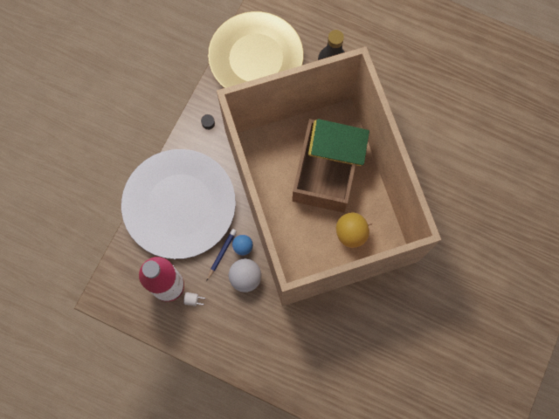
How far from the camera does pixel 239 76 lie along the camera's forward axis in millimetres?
1588

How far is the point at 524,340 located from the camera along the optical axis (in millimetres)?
1445

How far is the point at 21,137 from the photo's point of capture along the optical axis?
7.612 ft

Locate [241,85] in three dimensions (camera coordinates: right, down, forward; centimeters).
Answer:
(-7.2, -23.5, 134.9)

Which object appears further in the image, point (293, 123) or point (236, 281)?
point (293, 123)

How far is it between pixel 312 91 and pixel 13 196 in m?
1.230

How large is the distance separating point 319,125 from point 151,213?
1.312ft

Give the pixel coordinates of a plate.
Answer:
(253, 48)

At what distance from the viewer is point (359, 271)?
1334 millimetres

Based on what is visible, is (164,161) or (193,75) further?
(193,75)

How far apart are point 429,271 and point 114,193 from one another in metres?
1.164

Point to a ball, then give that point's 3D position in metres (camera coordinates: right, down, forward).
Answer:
(244, 275), at (-0.068, 0.130, 1.414)

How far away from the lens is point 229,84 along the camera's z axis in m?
1.569

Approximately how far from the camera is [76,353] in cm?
214.9

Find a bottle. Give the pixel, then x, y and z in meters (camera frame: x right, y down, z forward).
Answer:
(162, 278), at (-0.214, 0.127, 1.309)

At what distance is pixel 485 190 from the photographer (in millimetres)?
1525

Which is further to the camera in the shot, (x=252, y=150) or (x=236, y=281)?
(x=252, y=150)

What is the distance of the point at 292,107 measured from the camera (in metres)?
1.516

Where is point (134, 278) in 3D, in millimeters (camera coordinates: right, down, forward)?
(-298, 143, 1479)

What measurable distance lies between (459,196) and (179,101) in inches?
44.97
